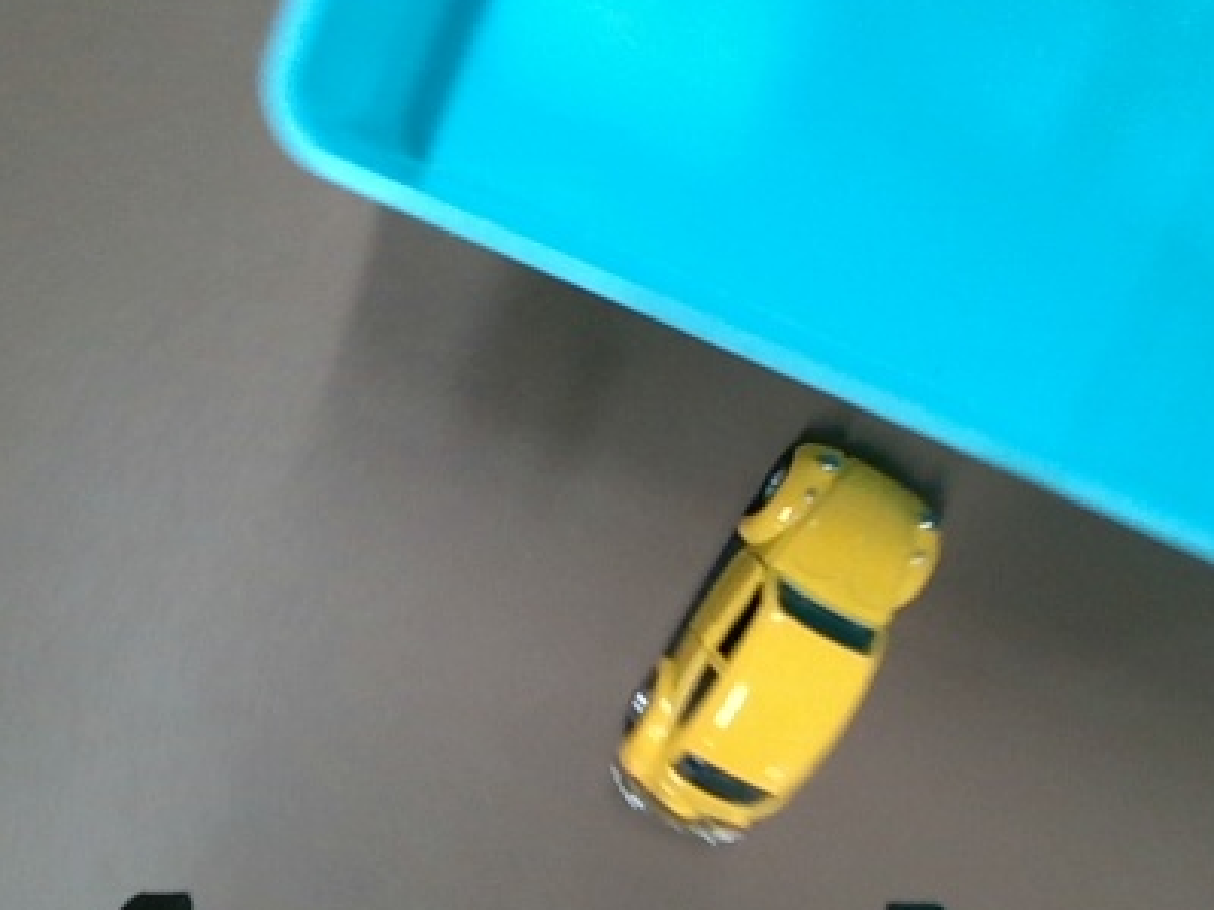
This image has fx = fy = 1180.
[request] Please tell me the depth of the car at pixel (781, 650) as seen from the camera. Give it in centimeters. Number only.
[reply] 29.4
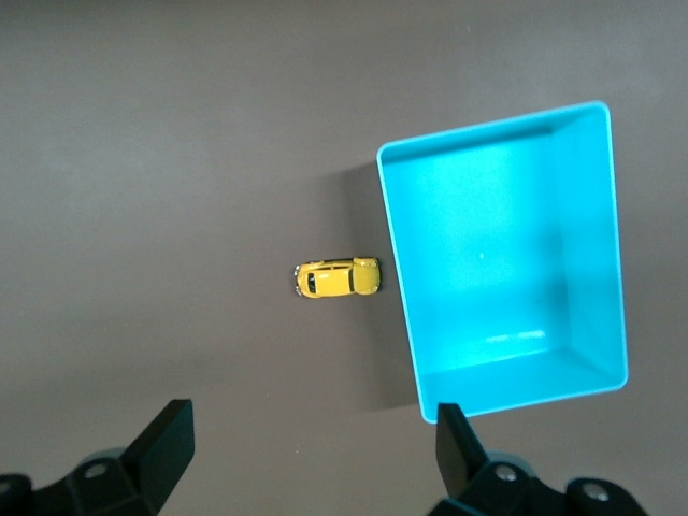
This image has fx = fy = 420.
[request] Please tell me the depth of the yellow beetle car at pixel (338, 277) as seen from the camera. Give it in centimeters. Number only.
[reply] 52.5
